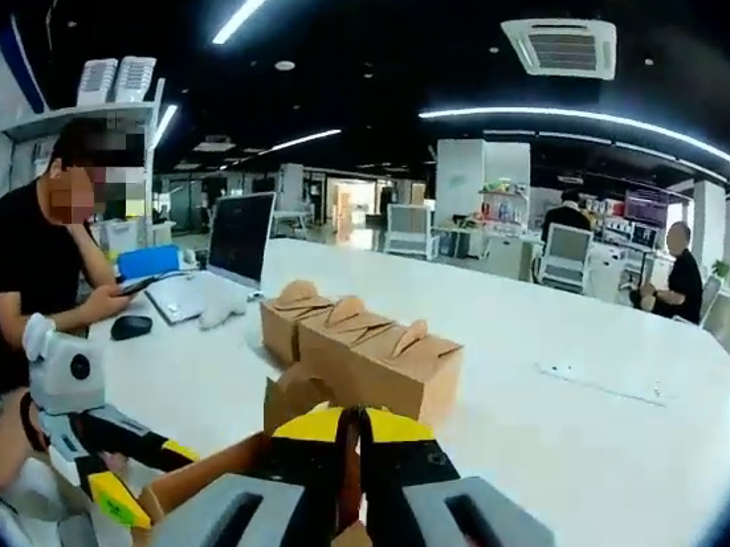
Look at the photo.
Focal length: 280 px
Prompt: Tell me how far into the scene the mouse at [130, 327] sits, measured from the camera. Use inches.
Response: 15.6 inches

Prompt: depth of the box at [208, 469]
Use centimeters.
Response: 13.0 centimeters

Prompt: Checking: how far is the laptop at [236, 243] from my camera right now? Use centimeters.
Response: 73.2 centimeters

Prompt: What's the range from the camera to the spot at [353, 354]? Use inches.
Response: 11.6 inches

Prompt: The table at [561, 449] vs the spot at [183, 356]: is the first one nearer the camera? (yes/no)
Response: yes

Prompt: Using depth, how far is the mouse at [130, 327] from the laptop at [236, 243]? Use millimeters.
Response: 398 millimeters

